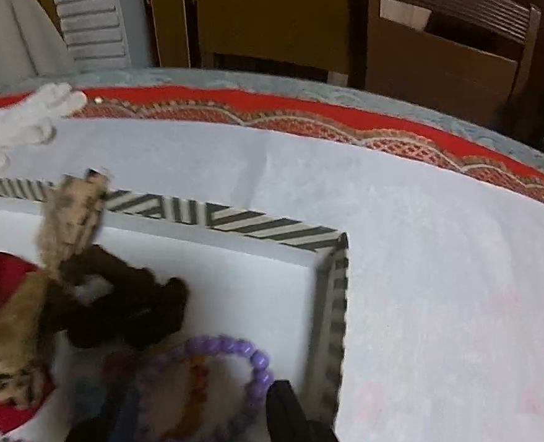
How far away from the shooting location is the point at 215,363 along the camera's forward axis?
0.603 feet

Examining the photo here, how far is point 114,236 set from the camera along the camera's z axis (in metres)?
0.234

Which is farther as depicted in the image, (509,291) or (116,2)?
(116,2)

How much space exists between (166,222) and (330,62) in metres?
0.678

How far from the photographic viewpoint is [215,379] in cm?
17.8

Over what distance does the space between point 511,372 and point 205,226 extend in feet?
0.724

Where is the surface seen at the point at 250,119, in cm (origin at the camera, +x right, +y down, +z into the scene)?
(-1.7, -9.8, 35.6)

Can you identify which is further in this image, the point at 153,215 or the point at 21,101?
the point at 21,101

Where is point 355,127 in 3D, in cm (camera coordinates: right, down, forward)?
(8.4, -9.3, 36.2)

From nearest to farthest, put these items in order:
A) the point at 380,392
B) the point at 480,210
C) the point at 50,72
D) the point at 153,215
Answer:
the point at 380,392
the point at 153,215
the point at 480,210
the point at 50,72

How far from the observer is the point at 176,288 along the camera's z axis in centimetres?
19.4

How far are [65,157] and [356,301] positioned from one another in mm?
270

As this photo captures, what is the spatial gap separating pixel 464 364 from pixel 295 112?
27.2cm

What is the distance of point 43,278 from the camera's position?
16.2cm

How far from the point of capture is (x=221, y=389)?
0.572 ft

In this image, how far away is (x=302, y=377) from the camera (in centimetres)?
18.3

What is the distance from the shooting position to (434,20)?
794mm
